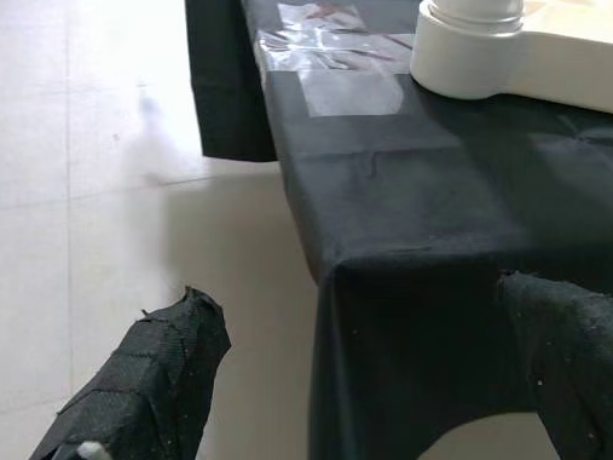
farther of the spot at x=306, y=69 and the black cloth at x=454, y=202:
spot at x=306, y=69
d_depth(the spot at x=526, y=69, the spot at x=536, y=345) (mm):
173
range to the spot at x=34, y=252 (mm):
999
nearer the camera, the spot at x=56, y=377 or the spot at x=423, y=103:
spot at x=423, y=103
the spot at x=139, y=385 range from camera (mm):
68
measured distance the spot at x=526, y=69 to the black cloth at x=454, y=202 (mm):
107
